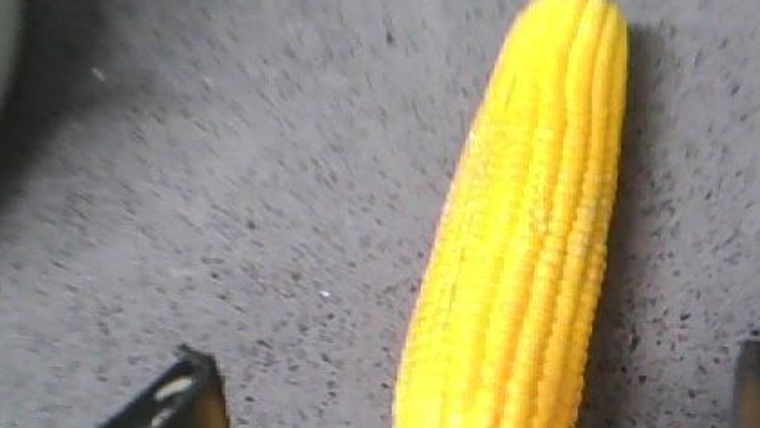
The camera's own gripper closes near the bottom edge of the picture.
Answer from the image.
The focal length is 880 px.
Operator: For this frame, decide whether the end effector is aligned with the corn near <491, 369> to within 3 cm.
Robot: no
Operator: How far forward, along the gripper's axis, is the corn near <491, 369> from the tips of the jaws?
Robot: 10 cm ahead.
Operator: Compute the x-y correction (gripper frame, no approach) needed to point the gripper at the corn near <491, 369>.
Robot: It's 1 cm right and 6 cm down in the gripper's frame.
